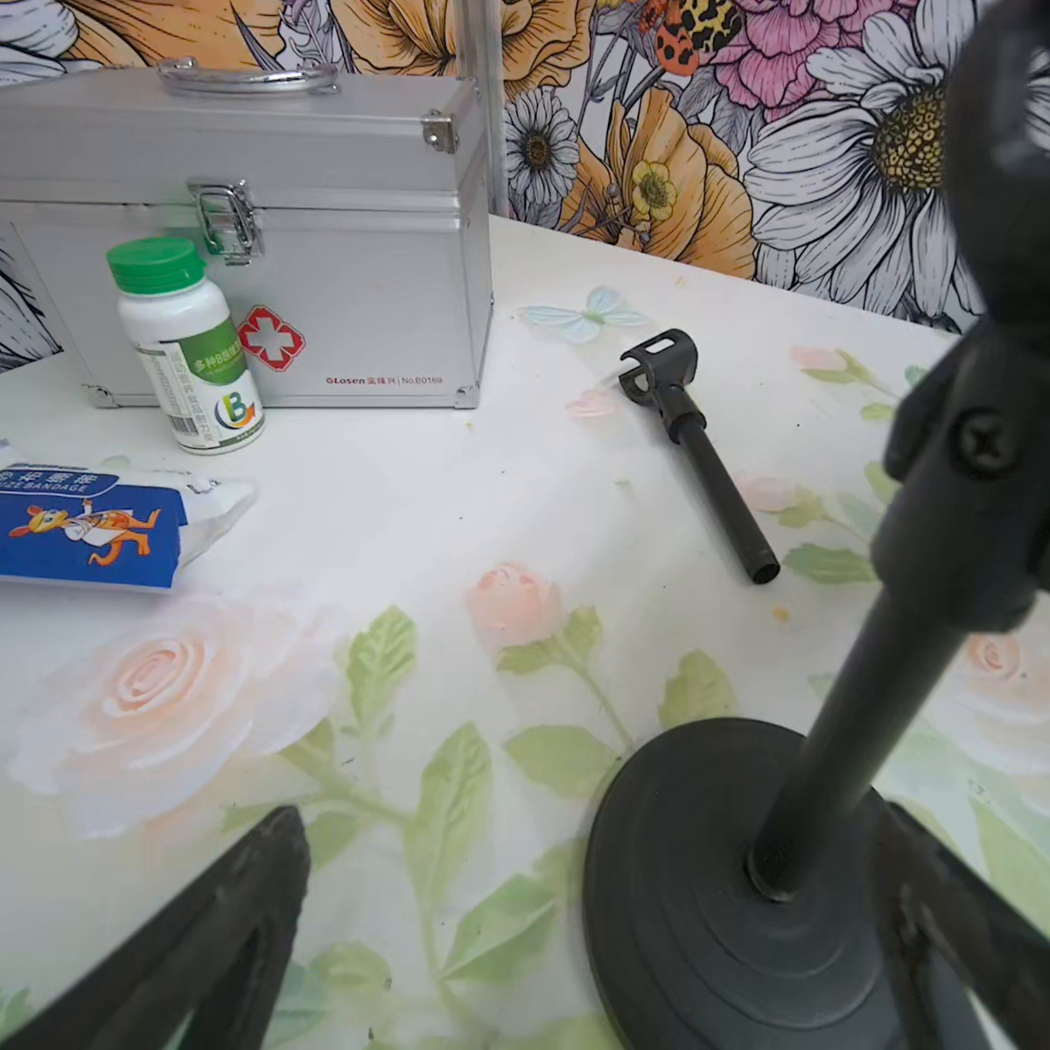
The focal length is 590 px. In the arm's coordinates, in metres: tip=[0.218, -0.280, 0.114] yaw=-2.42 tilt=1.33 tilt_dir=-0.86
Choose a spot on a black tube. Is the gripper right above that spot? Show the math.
Black tube: at (724, 497)
Going straight down, the gripper lands at: (577, 1017)
Gap right in the image ≈ 0.078 m
Gap up in the image ≈ 0.213 m
Image right, in the arm's axes = (cos(yaw), sin(yaw)) = (cos(-2.42), sin(-2.42)) = (-0.751, -0.661)
Image up, in the arm's axes = (-sin(yaw), cos(yaw)) = (0.661, -0.751)
Move = gap right × image right + gap up × image up = 0.078 × (-0.751, -0.661) + 0.213 × (0.661, -0.751) = (0.082, -0.212) m
New position = tip + move = (0.218, -0.280) + (0.082, -0.212) = (0.300, -0.492) m
Distance to move = √(0.082² + (-0.212)²) = 0.227 m
Lined up (within 0.02 m)? 0.227 ≥ 0.02, so no
